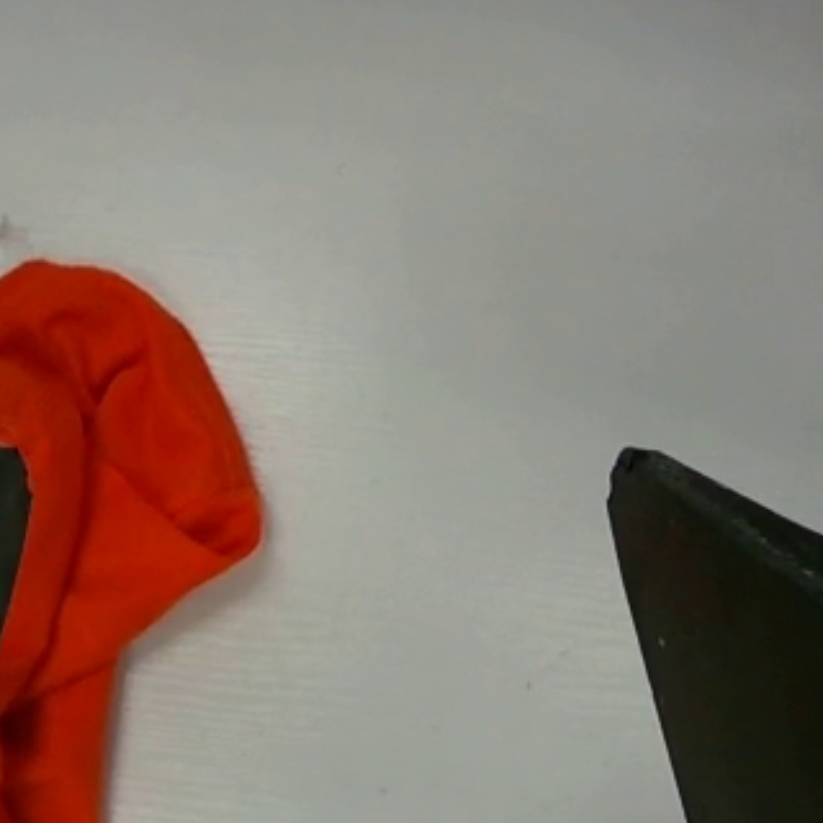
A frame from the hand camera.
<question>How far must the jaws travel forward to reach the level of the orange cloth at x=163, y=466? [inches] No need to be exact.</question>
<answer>5 inches.</answer>
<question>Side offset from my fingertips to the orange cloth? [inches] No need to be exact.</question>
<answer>Left by 2 inches.</answer>
